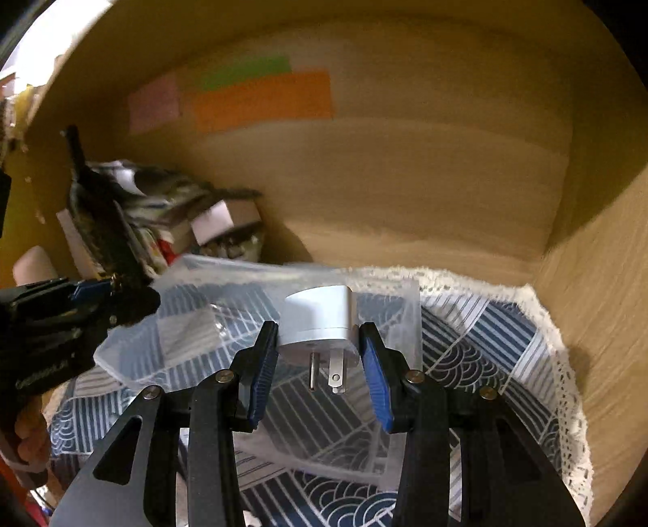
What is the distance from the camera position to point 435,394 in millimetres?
62

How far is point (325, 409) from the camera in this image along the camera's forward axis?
0.189 m

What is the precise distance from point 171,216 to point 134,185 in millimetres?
71

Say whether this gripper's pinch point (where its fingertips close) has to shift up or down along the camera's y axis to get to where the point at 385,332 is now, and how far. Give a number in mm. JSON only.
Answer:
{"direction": "down", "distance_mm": 31}

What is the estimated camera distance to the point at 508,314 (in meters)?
0.224

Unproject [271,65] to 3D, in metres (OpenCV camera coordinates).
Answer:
(-0.057, -0.250, 0.228)

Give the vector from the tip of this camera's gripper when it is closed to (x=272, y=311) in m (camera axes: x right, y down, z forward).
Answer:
(-0.054, 0.014, 0.159)

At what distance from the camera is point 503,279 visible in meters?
0.297

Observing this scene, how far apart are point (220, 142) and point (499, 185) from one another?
0.381 meters

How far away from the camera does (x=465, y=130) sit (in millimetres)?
214

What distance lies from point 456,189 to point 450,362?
19.9cm

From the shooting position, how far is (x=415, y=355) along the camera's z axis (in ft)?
0.475

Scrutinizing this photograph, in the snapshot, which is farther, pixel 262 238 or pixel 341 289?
pixel 262 238

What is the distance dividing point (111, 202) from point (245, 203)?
0.205m

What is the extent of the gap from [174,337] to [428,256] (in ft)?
1.138

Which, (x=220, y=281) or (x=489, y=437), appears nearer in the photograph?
(x=489, y=437)

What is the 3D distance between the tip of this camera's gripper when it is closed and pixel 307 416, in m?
0.104

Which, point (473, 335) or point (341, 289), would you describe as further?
point (473, 335)

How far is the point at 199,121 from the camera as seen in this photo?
0.971 ft

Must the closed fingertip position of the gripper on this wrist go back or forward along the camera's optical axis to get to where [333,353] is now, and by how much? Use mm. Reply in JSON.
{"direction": "back", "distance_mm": 22}

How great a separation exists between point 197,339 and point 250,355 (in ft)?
0.681

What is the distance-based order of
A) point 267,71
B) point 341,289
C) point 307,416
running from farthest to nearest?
point 267,71, point 307,416, point 341,289

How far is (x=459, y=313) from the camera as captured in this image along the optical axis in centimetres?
25.3

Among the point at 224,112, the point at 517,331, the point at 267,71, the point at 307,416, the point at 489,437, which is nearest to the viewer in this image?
the point at 489,437

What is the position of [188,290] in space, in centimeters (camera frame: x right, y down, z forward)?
(-17.5, 3.0, 30.5)

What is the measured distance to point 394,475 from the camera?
0.088 meters

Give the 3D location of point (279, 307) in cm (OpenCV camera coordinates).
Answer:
(-4.5, 4.6, 29.1)
